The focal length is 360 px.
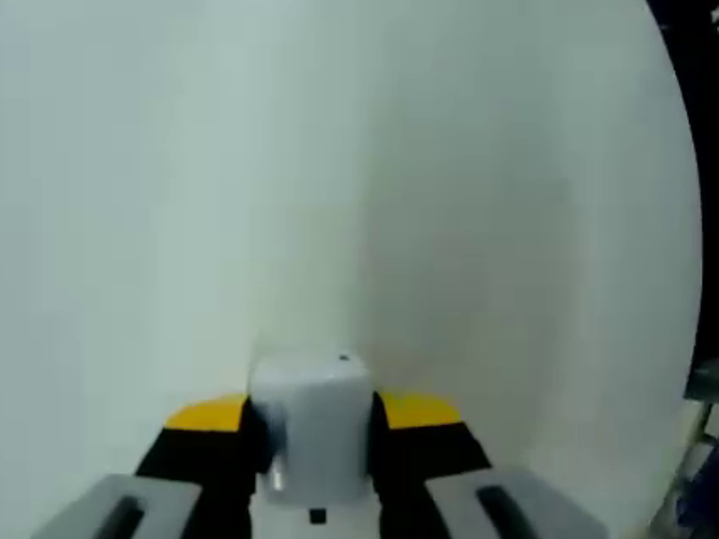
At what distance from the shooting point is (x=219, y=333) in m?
0.126

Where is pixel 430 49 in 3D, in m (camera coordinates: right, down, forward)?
(0.036, -0.098, 0.138)

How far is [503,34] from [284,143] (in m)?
0.129

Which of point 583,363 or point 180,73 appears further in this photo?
point 583,363

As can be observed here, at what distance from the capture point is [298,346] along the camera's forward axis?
13.0cm

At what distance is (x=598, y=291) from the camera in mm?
149

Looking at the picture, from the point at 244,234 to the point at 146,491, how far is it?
96 mm

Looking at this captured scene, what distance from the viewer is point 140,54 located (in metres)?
0.120

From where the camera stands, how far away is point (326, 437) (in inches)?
3.53

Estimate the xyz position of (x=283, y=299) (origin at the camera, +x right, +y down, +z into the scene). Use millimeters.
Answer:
(-28, 11, 129)

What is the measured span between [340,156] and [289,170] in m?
0.020

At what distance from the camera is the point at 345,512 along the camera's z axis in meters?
0.125

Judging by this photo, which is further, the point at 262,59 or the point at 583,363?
the point at 583,363

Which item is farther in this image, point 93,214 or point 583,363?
point 583,363

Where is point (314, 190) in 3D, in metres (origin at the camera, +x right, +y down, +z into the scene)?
(-0.017, -0.030, 0.131)

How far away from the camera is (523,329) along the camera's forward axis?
5.62 inches

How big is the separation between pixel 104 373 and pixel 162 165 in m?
0.094

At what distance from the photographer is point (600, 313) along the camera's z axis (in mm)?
149

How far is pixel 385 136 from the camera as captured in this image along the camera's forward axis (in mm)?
135

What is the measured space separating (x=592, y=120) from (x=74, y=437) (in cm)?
31.1

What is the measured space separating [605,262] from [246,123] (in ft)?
0.599
